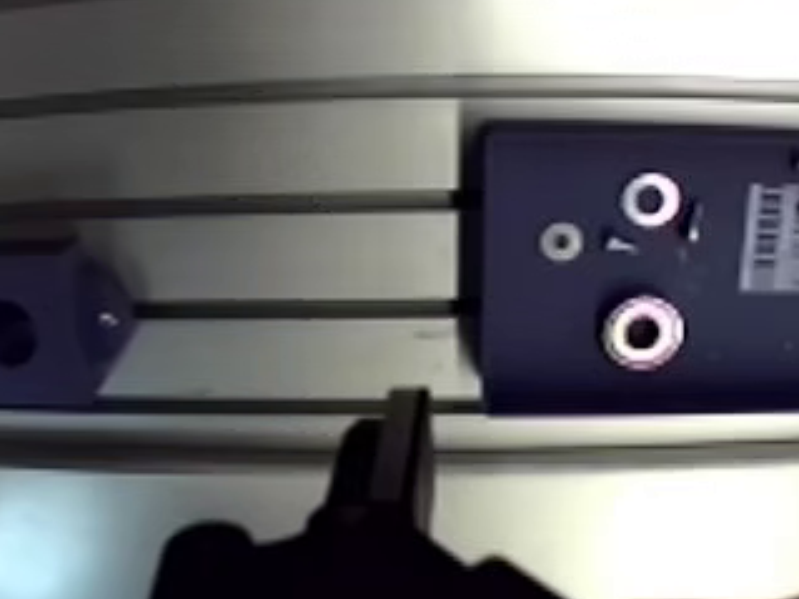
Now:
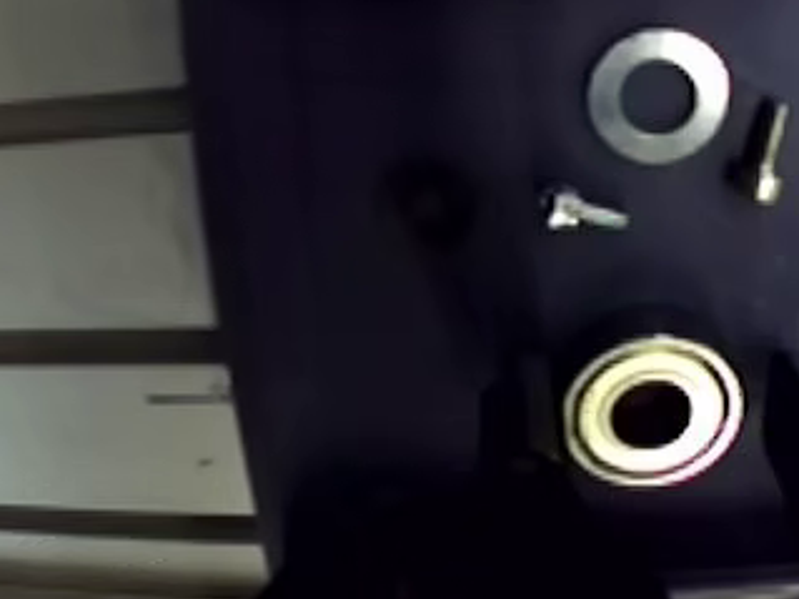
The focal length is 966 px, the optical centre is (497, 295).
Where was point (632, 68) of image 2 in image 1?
[640, 188]
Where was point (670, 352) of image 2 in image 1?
[651, 304]
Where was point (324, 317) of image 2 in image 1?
[510, 290]
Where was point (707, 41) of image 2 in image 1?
[670, 177]
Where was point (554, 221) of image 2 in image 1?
[608, 249]
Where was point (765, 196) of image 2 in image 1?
[692, 240]
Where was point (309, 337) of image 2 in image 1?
[503, 298]
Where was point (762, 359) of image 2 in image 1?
[695, 312]
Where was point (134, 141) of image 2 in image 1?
[429, 212]
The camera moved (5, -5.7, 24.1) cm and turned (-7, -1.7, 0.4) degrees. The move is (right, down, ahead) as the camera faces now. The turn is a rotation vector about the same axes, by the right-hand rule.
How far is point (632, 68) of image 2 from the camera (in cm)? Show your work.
Same point in image 1: (640, 188)
Lens distortion: small
With the camera's turn undone = (640, 188) rotated by (7, 1.7, -0.4) degrees = (672, 64)
Parallax in x = 672 - 632 = 40 px
Pixels from centre = 672 - 497 = 175 px
Depth = (focal length × move right - pixels from centre × move ahead) / parallax = (966 × 5 - 175 × 24.1) / 40 = (4830 - 4217.5) / 40 = 612.5 / 40 = 15.3 cm
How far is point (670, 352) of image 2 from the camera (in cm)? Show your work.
Same point in image 1: (651, 304)
Lens distortion: small
With the camera's turn undone = (651, 304) rotated by (7, 1.7, -0.4) degrees = (681, 184)
Parallax in y = 184 - 352 = -168 px
Pixels from centre = 184 - 295 = -111 px
Depth = (focal length × move down - pixels from centre × move ahead) / parallax = (966 × (-5.7) - (-111) × 24.1) / (-168) = (-5506.2 - (-2675.1)) / (-168) = -2831.1 / (-168) = 16.9 cm
